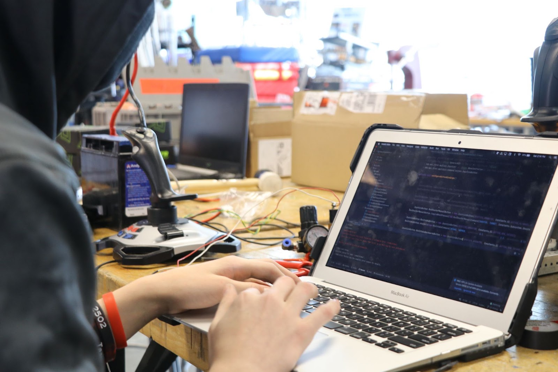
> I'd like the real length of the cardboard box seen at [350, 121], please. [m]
approx. 0.38 m
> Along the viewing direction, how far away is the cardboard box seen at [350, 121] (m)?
approx. 1.74 m
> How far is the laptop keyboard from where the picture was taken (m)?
approx. 1.00 m
